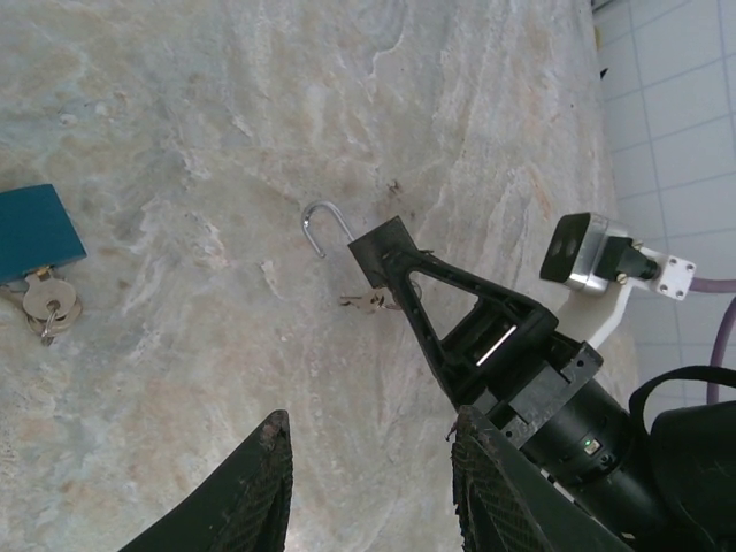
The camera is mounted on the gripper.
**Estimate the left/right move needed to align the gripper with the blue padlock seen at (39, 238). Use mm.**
left by 142 millimeters

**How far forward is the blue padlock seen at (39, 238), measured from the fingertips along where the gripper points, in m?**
roughly 0.107 meters

